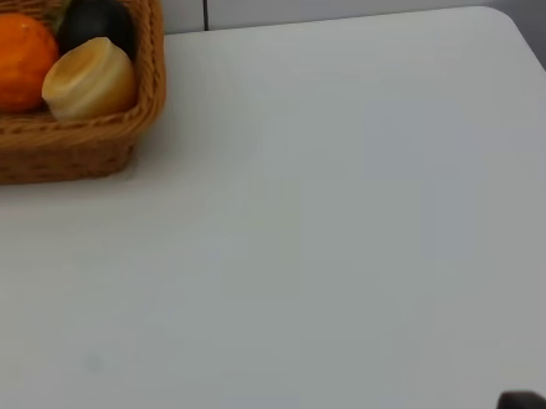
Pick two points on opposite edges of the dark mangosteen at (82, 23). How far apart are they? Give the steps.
Physical span ≈ 6.4 cm
Edge pixels: (53, 21), (135, 28)
Apparent span = √((135 − 53)² + (28 − 21)²) = 82 px
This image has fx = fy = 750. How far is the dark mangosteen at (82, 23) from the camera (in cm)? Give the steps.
Distance from the camera = focal length × physical span / apparent span = 750 × 6.4 / 82 = 58.5 cm
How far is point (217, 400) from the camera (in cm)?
41.1
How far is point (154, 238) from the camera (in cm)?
49.4
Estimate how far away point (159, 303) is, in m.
0.458
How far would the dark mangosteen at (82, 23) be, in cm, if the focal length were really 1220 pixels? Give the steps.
Distance from the camera = focal length × physical span / apparent span = 1220 × 6.4 / 82 = 95.2 cm
